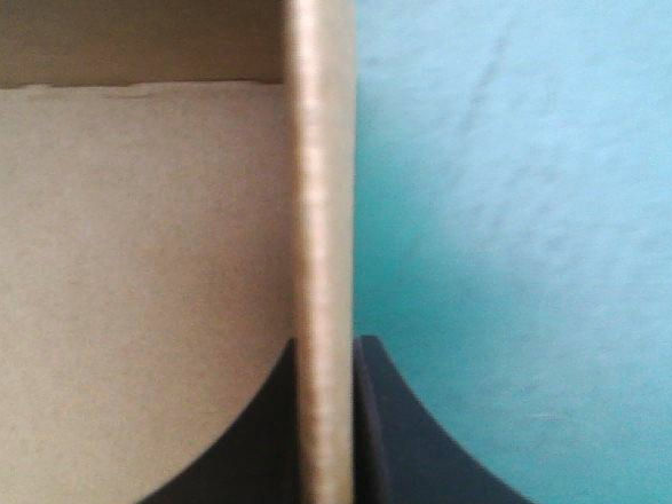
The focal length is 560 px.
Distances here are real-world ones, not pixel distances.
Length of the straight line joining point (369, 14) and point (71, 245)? Roughly 11.3 cm
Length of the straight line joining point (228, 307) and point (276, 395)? Roughly 8.3 cm
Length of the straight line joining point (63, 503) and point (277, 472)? Roughly 15.6 cm
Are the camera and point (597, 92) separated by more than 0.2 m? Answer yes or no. No
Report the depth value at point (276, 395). Roughly 9.3 cm
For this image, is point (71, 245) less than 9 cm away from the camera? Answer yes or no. No
